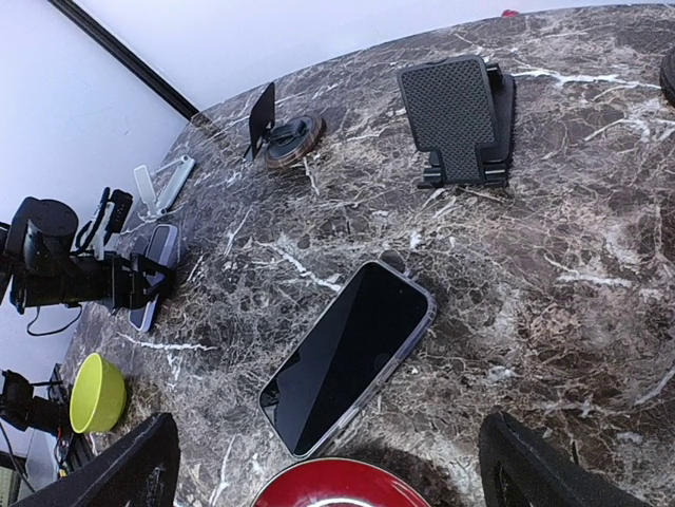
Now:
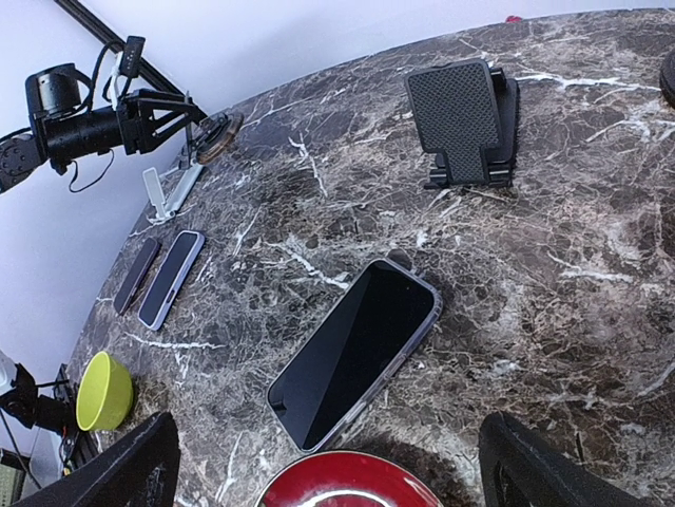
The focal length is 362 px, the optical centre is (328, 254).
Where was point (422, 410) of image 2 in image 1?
[415, 416]
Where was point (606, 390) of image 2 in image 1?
[603, 398]
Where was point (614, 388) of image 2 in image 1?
[611, 396]
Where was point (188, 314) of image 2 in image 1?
[179, 314]
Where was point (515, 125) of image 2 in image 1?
[511, 122]
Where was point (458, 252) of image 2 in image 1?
[452, 255]
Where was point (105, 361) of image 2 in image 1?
[98, 362]
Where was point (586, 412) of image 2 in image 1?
[582, 420]
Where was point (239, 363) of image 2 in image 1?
[231, 366]
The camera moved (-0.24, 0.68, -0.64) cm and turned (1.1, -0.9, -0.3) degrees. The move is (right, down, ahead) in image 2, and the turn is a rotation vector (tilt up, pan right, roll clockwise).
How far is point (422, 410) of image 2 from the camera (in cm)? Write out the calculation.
Match in image 1: (415, 416)
Lens distortion: too large to triangulate
Depth by eye ≈ 20.9 cm
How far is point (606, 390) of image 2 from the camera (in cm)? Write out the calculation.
Match in image 1: (603, 398)
Lens distortion: too large to triangulate
Depth by eye ≈ 14.7 cm
